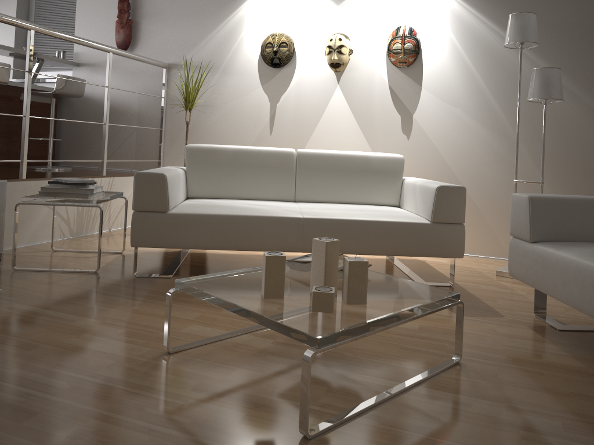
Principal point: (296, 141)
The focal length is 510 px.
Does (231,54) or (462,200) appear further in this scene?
(231,54)

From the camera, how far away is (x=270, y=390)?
1.52 m

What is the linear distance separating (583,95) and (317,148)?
2.01m

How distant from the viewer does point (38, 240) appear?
3496 mm

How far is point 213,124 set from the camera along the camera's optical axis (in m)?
4.63

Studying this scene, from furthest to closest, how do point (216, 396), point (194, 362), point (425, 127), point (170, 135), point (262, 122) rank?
point (170, 135)
point (262, 122)
point (425, 127)
point (194, 362)
point (216, 396)

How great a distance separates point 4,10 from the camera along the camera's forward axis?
562 cm

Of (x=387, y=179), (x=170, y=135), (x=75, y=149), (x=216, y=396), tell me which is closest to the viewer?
(x=216, y=396)

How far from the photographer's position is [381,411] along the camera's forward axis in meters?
1.43

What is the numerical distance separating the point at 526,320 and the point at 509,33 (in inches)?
70.2

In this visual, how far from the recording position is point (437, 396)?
1.54 m

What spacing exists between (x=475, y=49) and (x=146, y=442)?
344 centimetres

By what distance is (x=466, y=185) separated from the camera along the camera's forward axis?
3.84 meters

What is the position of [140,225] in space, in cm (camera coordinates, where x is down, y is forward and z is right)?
(43, 261, -81)

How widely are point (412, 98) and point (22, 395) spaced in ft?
10.7

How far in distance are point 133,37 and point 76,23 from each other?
751 millimetres

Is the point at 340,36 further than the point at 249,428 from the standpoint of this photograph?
Yes

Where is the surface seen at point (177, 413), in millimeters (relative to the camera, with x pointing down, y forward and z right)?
(735, 1371, -322)

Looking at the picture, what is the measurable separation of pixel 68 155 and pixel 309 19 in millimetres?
2877

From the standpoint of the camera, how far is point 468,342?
2004mm

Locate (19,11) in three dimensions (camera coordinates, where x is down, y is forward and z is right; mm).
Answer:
(-1435, 5598, -3059)

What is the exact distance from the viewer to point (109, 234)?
156 inches

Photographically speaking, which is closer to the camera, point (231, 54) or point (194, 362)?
point (194, 362)
